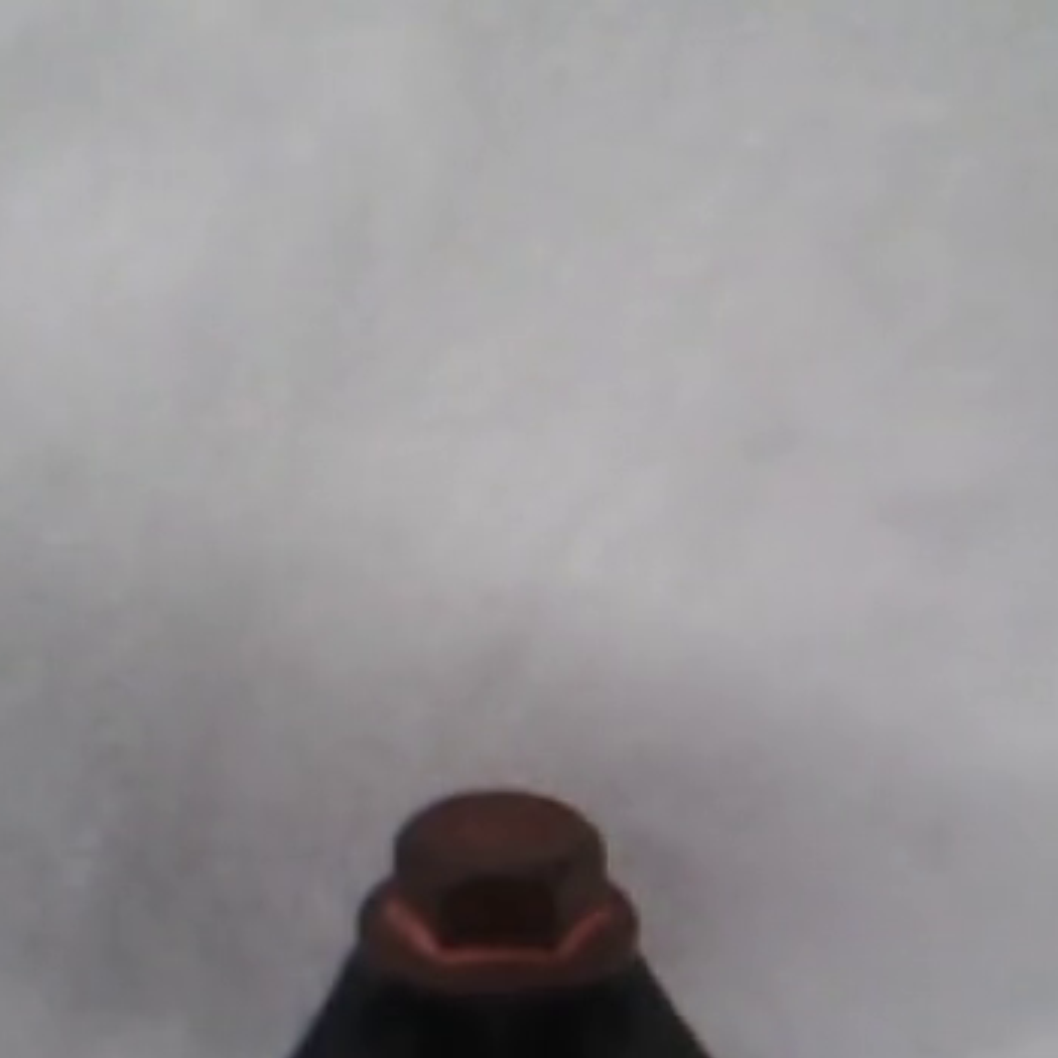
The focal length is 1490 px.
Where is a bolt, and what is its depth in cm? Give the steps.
Location: (500, 899)
Opposite edges: (367, 902), (608, 882)
Size in the image = √((608 - 367)² + (902 - 882)²) = 242 px
Physical size ≈ 1.7 cm
Distance = focal length · physical size / size in the image = 1490 · 1.7 / 242 = 10.5 cm
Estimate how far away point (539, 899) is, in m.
0.098
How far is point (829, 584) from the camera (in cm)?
13.1
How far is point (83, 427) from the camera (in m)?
0.116
